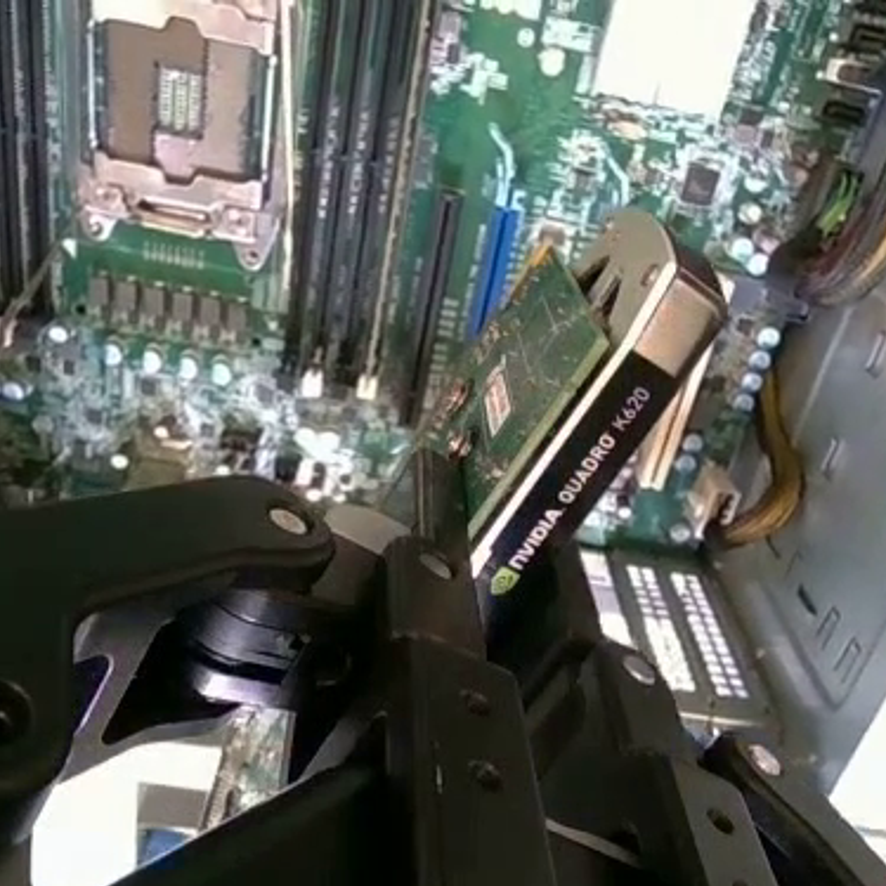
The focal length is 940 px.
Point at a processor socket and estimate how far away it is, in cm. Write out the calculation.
Pixel: (190, 72)
Edges: (93, 134), (289, 134)
Size in the image = 289 - 93 = 196 px
Physical size ≈ 6.7 cm
Depth = focal length * physical size / size in the image = 940 * 6.7 / 196 = 32.1 cm
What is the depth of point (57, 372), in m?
0.364
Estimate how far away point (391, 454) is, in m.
0.383
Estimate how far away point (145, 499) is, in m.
0.099
